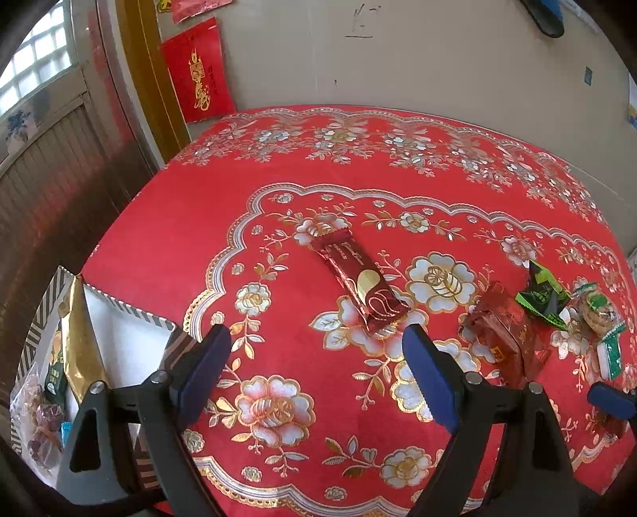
- Checking: how far is the red bar at (360, 288) from my camera right now? Tell me briefly.
- About 15.9 cm.
- What's the depth to point (495, 154)? Tell me briefly.
- Close to 29.9 cm.
- How distant is point (134, 249) from the red bar at (360, 288)? Tell me briefly.
- Close to 24.0 cm.
- depth check: point (314, 357) vs point (134, 249), which is farther
Tell me briefly.
- Looks like point (134, 249).
